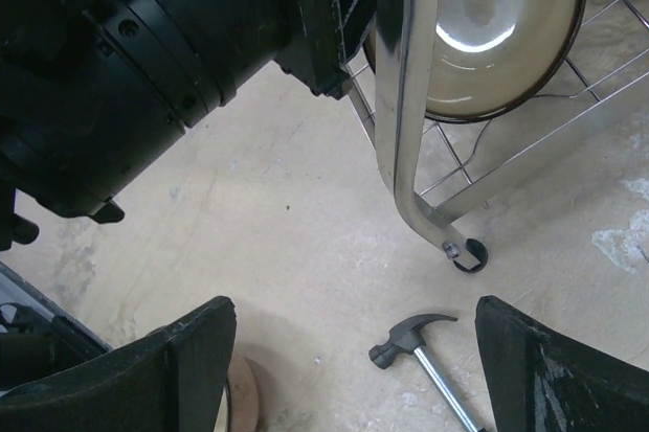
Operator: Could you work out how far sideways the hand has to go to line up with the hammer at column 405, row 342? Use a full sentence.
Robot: For the fingers to line up with the hammer at column 405, row 342, the hand should shift 0.03 metres to the right.
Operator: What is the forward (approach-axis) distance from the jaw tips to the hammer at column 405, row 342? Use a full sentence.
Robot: Along the tool axis, the hammer at column 405, row 342 sits beyond the tool tip by 0.07 metres.
